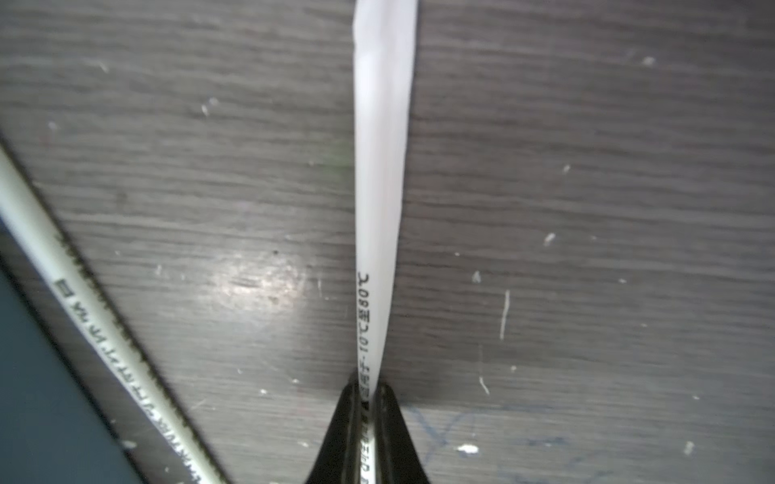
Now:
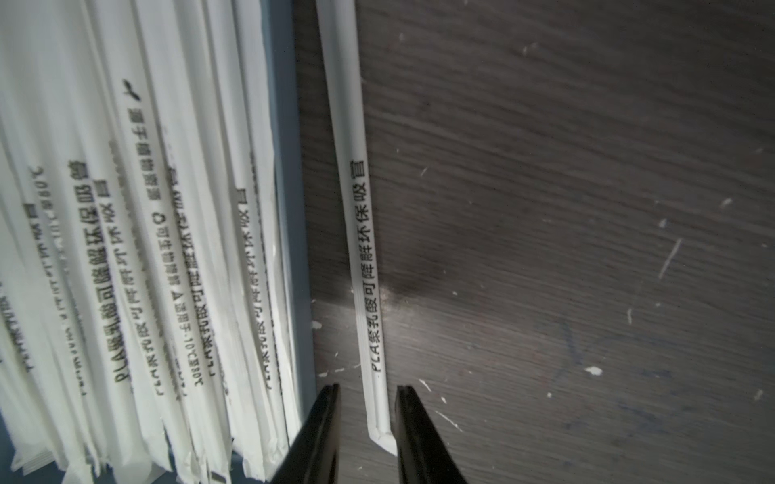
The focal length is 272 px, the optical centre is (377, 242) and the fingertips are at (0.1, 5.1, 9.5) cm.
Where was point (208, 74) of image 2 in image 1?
out of view
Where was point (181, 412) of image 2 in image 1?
out of view
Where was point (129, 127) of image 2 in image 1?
out of view
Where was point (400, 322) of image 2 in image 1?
[218, 429]
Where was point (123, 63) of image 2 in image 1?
out of view
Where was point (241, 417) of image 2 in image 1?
out of view
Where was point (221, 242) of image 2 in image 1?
out of view
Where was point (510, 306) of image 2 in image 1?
[332, 396]
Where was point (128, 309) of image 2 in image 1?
out of view
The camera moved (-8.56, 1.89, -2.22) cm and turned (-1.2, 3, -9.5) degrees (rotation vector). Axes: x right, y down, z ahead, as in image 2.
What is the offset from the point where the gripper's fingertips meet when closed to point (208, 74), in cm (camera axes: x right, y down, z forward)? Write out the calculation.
Match in image 1: out of view, so can't triangulate
Depth: about 8.3 cm
Right of the camera: about -5.2 cm
Down from the camera: about -4.8 cm
From the fingertips = (right, down, depth) - fingertips = (-5.2, -4.8, 8.3) - (0.1, 5.1, 9.5) = (-5.3, -9.9, -1.2) cm
Between the fingers? no
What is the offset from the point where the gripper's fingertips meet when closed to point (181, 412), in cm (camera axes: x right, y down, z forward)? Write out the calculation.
Match in image 1: out of view, so can't triangulate
Depth: about 13.1 cm
Right of the camera: about -9.5 cm
Down from the camera: about 7.7 cm
From the fingertips = (right, down, depth) - fingertips = (-9.5, 7.7, 13.1) - (0.1, 5.1, 9.5) = (-9.6, 2.6, 3.6) cm
Between the fingers? no
